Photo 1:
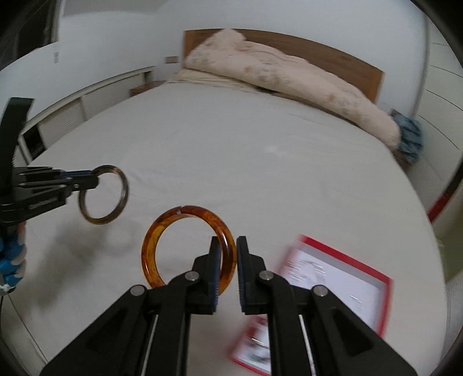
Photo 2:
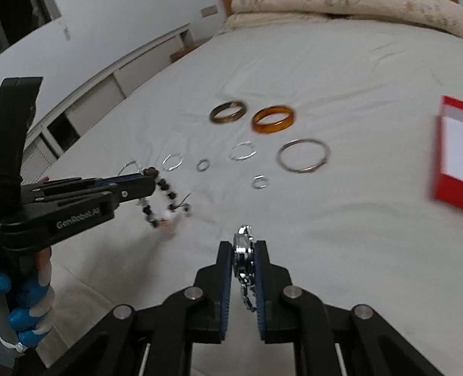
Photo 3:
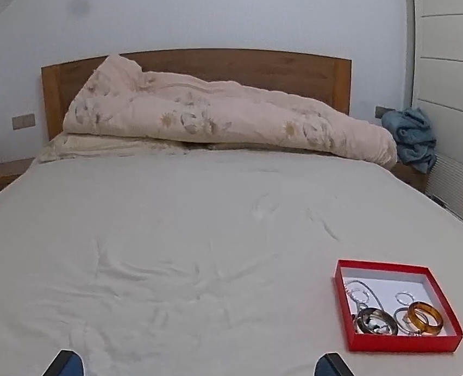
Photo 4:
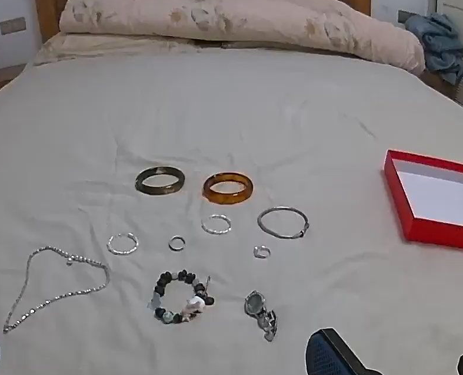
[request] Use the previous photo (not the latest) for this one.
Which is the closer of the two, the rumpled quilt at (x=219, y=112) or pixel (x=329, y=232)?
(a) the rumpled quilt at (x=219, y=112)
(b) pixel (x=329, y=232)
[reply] b
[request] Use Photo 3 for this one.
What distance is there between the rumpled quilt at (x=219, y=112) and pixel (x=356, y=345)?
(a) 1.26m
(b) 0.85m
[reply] a
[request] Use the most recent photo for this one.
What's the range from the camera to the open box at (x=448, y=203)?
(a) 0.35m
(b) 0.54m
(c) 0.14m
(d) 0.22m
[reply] b
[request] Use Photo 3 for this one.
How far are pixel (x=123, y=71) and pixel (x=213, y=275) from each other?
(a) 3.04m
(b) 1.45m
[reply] b
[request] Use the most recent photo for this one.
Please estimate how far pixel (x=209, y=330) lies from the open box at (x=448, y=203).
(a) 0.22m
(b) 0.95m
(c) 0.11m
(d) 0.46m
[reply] d
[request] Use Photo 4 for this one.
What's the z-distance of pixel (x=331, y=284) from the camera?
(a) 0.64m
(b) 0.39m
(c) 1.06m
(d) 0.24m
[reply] b
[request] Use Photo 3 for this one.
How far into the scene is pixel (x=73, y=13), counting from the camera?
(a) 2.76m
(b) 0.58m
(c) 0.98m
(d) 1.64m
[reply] d
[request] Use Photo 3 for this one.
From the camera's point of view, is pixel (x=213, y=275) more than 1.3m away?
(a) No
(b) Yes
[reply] a
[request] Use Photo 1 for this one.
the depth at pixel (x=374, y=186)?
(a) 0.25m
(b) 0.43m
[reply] b
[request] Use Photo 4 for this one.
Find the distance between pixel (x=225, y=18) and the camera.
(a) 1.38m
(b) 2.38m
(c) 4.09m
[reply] a
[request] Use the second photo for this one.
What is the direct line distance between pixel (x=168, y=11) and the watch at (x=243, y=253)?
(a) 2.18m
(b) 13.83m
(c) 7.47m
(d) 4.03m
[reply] a
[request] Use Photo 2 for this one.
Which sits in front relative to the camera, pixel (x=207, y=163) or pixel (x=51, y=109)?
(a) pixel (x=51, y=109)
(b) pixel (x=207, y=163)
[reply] b
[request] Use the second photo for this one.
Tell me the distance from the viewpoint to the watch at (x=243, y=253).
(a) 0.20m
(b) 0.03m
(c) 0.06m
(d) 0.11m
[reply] d
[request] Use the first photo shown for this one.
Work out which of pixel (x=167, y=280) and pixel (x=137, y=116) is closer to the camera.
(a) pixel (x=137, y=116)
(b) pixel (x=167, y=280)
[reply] b
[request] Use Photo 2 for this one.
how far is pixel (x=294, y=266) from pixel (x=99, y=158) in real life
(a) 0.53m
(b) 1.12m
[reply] a
